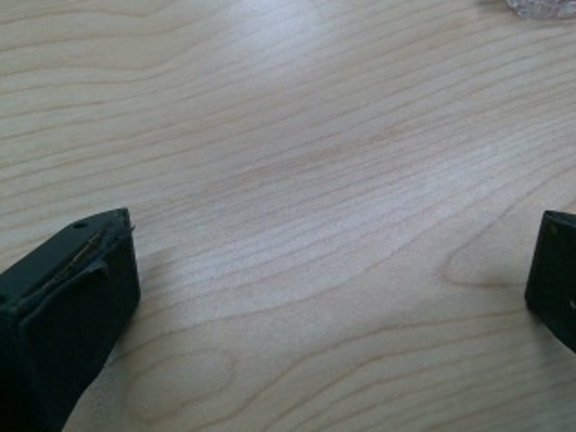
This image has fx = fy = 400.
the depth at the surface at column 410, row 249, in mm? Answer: about 100 millimeters
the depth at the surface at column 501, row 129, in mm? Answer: about 115 millimeters
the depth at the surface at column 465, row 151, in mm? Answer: about 112 millimeters
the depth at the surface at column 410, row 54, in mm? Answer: about 128 millimeters
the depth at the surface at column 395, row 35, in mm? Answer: about 131 millimeters
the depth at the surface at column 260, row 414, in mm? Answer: about 85 millimeters
